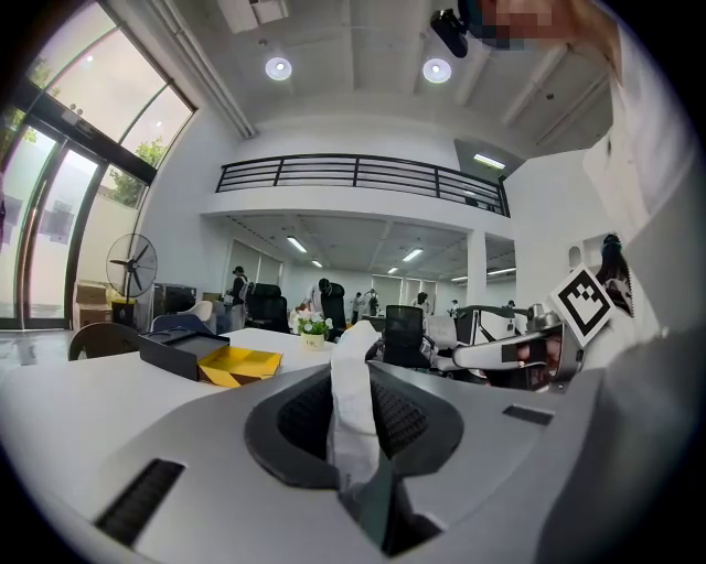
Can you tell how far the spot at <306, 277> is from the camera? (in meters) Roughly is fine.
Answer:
5.74
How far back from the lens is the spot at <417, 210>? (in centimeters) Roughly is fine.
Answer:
241
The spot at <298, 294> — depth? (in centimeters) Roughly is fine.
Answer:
577
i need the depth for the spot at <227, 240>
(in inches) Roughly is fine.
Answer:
143
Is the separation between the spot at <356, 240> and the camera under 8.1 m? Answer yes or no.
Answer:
Yes
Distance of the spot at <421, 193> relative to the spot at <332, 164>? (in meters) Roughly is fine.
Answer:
1.73
